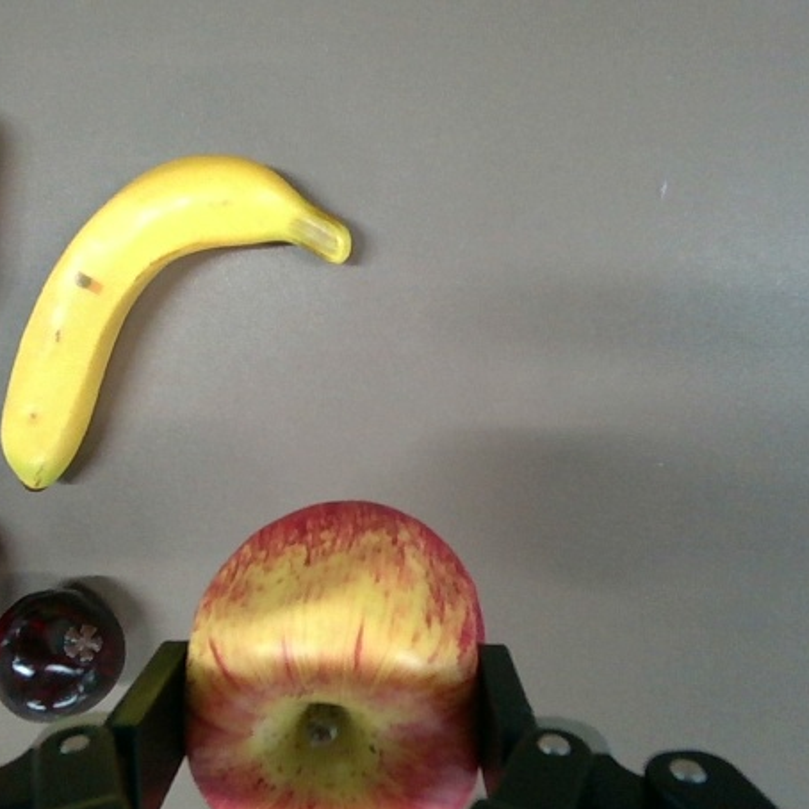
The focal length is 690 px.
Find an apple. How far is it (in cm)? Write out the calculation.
Location: (337, 637)
Edges: (187, 674), (474, 682)
Apparent size = sqrt((474 - 187)^2 + (682 - 674)^2) = 287 px
Actual size: about 5.7 cm
Distance = focal length * actual size / apparent size = 690 * 5.7 / 287 = 13.7 cm
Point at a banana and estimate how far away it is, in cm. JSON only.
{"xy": [205, 200], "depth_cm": 28.1}
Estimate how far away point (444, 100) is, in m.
0.298
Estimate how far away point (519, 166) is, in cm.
30.1
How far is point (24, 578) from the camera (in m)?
0.358
